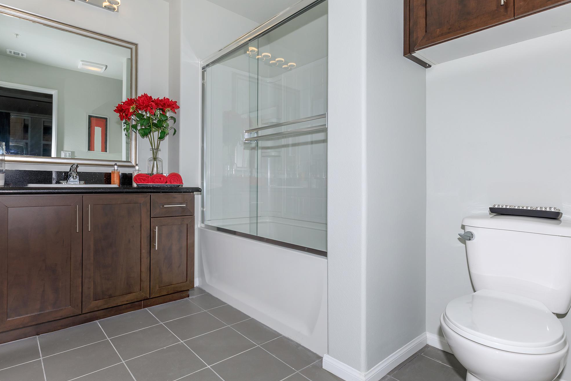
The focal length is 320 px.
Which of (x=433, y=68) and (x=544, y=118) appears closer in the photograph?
(x=544, y=118)

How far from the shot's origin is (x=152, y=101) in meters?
2.44

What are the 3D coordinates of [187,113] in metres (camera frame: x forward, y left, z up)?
(2.71, 0.86, 0.67)

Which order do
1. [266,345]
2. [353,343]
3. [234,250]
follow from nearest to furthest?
1. [353,343]
2. [266,345]
3. [234,250]

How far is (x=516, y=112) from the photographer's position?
1559 mm

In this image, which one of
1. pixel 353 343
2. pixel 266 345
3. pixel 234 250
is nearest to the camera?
pixel 353 343

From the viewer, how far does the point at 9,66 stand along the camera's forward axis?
2.05 meters

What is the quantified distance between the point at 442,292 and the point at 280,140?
53.1 inches

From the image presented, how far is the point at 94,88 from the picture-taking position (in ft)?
7.93

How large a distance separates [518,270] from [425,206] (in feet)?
1.84

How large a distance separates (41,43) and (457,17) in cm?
266

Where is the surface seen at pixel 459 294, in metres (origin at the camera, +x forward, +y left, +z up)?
(1.75, -0.93, -0.56)

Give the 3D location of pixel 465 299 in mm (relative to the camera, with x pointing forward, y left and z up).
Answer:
(1349, -735, -446)

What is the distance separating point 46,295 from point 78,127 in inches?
49.0

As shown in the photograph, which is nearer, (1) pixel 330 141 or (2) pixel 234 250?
(1) pixel 330 141

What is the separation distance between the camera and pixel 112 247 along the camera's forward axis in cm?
202

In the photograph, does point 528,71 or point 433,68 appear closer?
point 528,71

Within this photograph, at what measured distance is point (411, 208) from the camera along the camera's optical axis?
173cm

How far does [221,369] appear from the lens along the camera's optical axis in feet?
5.03

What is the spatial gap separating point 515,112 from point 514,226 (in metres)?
0.57

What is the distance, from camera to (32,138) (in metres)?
2.13

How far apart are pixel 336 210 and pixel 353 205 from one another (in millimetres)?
108

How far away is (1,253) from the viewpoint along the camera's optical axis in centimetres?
162
